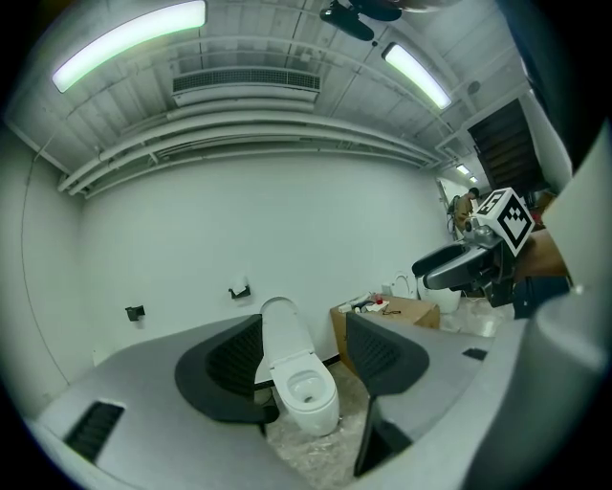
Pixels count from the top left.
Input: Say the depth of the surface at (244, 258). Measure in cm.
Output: 129.7 centimeters.
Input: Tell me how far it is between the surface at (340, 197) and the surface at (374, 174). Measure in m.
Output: Just about 0.890 meters.
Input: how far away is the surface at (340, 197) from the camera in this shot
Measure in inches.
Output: Somewhere near 68.4 inches.
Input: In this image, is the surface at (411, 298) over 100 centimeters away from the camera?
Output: yes
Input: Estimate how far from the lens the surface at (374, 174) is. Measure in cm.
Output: 204.4 centimeters or so.
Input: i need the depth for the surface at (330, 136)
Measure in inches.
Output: Somewhere near 58.7 inches.
